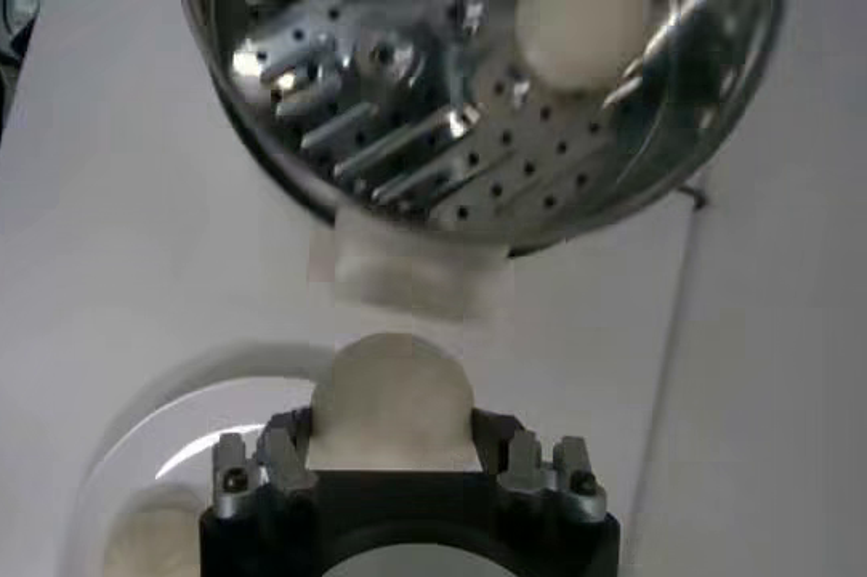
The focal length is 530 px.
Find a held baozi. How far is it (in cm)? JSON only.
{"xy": [391, 401], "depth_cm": 23.0}
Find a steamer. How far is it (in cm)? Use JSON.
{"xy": [489, 112], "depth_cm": 31.0}
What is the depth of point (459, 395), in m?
0.234
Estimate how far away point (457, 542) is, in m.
0.134
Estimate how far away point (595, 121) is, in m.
0.310
